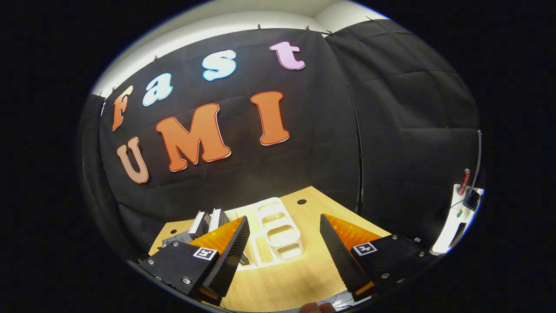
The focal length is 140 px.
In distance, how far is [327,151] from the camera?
32.08 inches

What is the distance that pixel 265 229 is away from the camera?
38.4 cm

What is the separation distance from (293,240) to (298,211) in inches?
11.63

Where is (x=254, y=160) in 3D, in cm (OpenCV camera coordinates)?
(-12.7, 0.5, 72.8)

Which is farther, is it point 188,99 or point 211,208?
point 211,208

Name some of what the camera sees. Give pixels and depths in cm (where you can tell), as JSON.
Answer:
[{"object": "wooden table", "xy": [299, 274]}, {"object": "white bookshelf", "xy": [278, 230], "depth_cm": 41.9}, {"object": "white stand", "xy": [454, 217]}]

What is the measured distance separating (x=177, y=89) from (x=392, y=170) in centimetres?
131.8

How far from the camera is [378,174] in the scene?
0.713 m

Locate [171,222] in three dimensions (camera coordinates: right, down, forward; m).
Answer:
(-0.777, 0.513, 0.682)

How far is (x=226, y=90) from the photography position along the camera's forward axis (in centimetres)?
58.4

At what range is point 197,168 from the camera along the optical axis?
64.8cm

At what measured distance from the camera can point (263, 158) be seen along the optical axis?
2.427 feet

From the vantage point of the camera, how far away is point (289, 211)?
665 mm

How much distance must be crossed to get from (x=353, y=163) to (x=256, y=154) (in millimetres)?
644

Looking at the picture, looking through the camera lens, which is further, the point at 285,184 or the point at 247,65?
the point at 285,184

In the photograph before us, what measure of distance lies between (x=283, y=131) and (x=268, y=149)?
0.136m

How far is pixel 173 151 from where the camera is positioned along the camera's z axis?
22.82 inches
